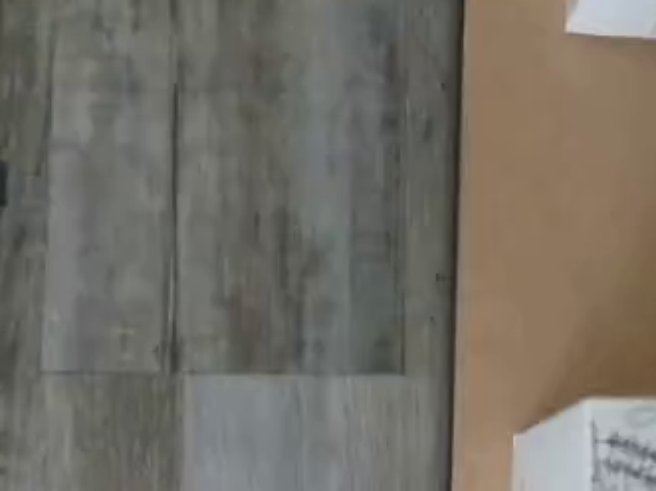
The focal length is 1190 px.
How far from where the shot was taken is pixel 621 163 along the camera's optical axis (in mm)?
367

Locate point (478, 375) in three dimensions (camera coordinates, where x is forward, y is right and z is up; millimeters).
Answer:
(360, 46, -39)

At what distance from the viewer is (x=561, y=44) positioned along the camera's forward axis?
0.376 m

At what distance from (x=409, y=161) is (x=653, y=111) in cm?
10.6

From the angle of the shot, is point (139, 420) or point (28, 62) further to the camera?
point (28, 62)

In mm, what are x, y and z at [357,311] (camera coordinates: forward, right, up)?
(439, 11, -24)

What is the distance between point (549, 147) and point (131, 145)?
6.57 inches

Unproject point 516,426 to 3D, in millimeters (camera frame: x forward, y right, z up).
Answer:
(356, 57, -55)

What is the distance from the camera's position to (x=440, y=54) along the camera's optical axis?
0.456 m

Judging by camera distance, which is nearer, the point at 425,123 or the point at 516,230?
the point at 516,230

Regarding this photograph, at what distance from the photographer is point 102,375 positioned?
0.441m

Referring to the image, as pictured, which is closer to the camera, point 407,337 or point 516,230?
point 516,230

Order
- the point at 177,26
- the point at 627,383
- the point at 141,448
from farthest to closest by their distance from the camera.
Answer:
the point at 177,26, the point at 141,448, the point at 627,383

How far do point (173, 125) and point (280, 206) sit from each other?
0.051 meters

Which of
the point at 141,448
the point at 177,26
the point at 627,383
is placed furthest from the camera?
the point at 177,26

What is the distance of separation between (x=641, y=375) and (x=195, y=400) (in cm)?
16.6

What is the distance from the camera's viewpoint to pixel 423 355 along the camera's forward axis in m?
0.435

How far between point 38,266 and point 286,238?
9.3 centimetres

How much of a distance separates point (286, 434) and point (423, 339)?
0.061m

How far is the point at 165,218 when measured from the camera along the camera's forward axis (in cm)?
45.1

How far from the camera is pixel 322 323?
43.9 cm

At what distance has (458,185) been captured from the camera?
373mm

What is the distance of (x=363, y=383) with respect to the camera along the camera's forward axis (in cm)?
43.4
